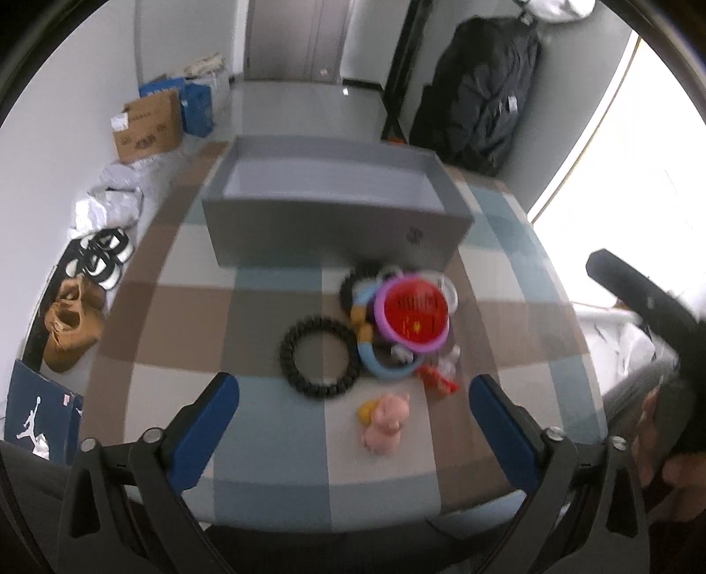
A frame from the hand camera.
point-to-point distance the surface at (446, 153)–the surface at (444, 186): 37.0 centimeters
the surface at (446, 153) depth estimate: 48.7 centimeters
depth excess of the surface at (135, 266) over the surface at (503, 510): 4.8 centimeters
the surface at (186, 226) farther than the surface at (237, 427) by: 6.9 centimeters
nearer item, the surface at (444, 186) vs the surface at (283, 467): the surface at (283, 467)
